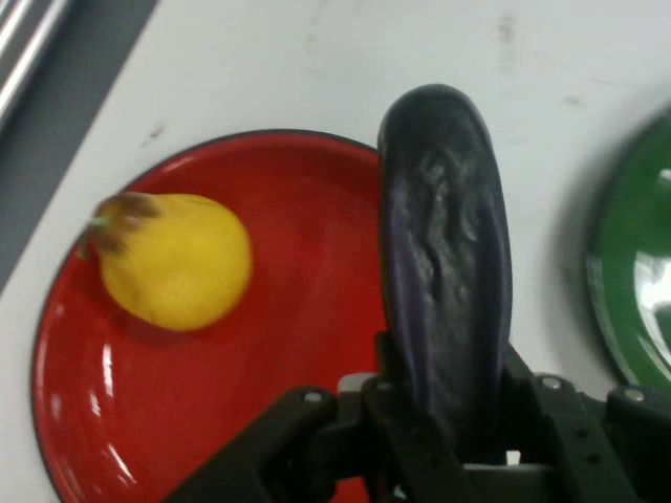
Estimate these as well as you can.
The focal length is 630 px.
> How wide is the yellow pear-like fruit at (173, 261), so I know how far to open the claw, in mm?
77 mm
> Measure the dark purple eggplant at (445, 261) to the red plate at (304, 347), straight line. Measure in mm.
213 mm
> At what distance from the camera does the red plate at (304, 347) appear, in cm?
35.1 cm
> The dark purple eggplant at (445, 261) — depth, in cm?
14.9 cm
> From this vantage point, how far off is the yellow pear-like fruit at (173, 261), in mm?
314 mm
